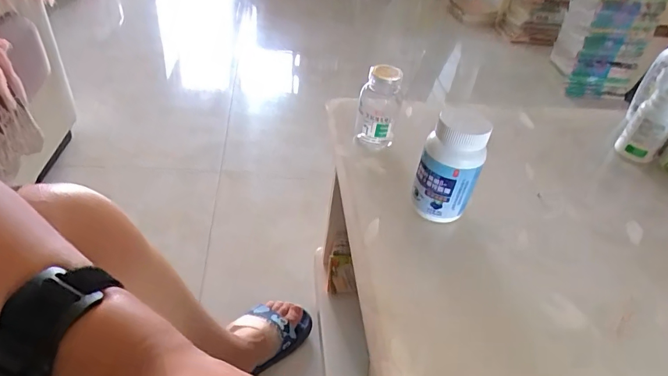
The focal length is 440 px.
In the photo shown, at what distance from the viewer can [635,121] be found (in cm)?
57.6

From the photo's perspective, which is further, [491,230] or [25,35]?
[25,35]

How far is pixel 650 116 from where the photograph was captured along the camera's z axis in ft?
1.83

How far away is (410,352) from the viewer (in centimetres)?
35.5

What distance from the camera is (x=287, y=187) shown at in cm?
119.0

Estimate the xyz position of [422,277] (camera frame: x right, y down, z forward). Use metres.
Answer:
(0.086, 0.087, 0.422)

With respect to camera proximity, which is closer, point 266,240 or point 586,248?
point 586,248

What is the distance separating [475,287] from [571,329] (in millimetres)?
85

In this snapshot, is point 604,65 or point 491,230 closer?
point 491,230

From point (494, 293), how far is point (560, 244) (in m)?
0.09

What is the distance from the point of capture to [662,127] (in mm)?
562

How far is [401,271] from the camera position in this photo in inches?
16.95

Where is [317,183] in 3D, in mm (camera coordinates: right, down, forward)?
(-41, -11, 1125)

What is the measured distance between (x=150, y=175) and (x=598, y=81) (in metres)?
1.58

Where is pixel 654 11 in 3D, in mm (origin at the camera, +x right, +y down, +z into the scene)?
(1135, -625, 1538)

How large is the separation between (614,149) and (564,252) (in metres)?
0.27

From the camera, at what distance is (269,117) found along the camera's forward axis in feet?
4.97

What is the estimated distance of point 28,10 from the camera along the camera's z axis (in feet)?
2.83

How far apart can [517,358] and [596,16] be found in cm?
160.1

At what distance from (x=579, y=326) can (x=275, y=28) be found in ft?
7.92

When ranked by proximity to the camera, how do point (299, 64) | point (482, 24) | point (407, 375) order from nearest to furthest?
1. point (407, 375)
2. point (482, 24)
3. point (299, 64)

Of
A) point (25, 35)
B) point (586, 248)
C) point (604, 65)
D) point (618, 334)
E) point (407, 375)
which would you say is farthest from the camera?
point (604, 65)

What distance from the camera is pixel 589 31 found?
161.2 centimetres
